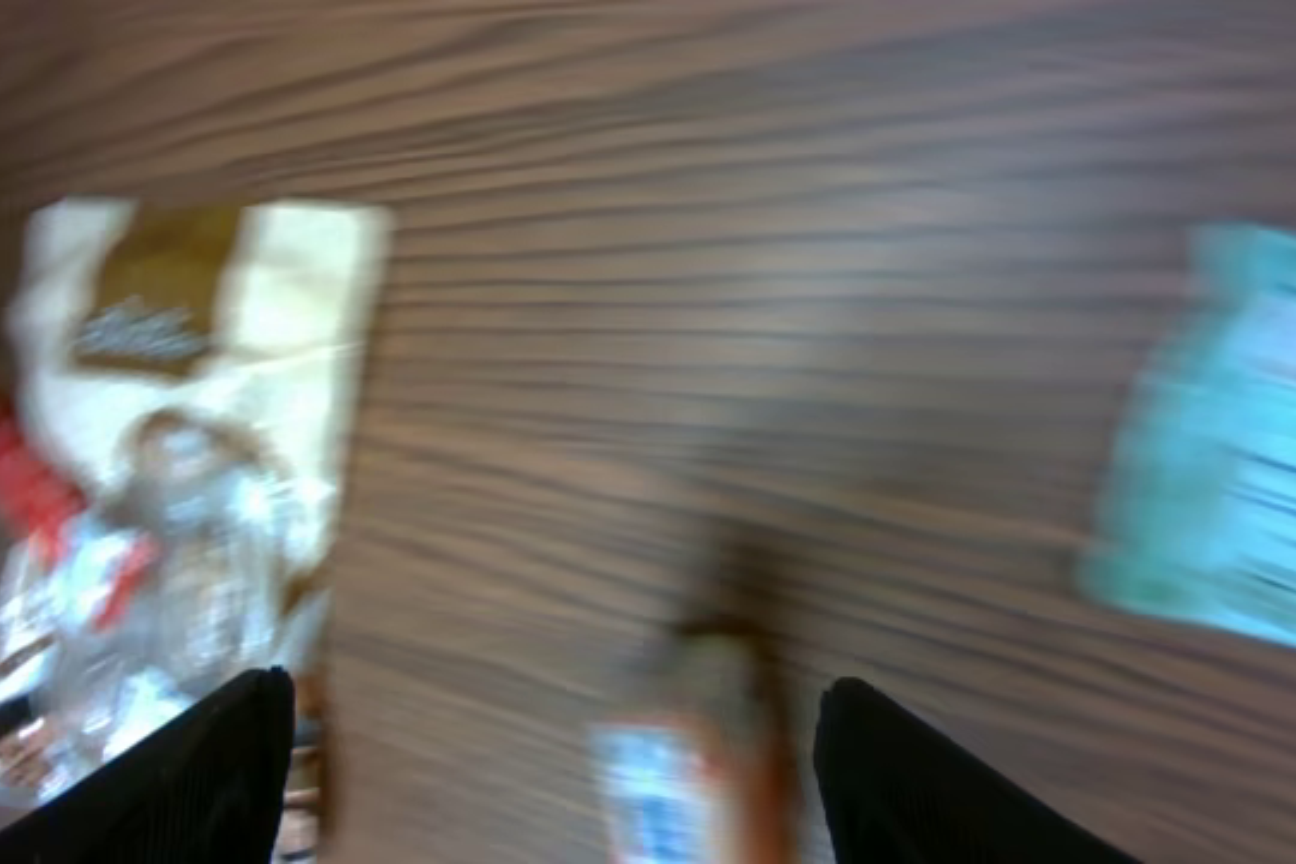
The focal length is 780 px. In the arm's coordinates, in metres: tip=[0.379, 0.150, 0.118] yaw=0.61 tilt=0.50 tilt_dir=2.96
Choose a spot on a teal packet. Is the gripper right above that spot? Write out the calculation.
Teal packet: at (1215, 550)
Spot straight below the gripper: (727, 526)
Error right in the image: about 0.101 m
Error up in the image: about 0.006 m, after correcting for the viewing angle (in raw pixels, the point is below the landing spot)
Image right, in the arm's axes = (cos(yaw), sin(yaw)) = (cos(0.61), sin(0.61)) = (0.820, 0.573)
Image up, in the arm's axes = (-sin(yaw), cos(yaw)) = (-0.573, 0.820)
Move = error right * image right + error up * image up = 0.101 * (0.820, 0.573) + 0.006 * (-0.573, 0.820) = (0.079, 0.063) m
Goal = tip + move = (0.379, 0.150) + (0.079, 0.063) = (0.458, 0.213) m
Distance to move = sqrt(0.079^2 + 0.063^2) = 0.101 m
Lined up (within 0.02 m)? 0.101 >= 0.02, so no
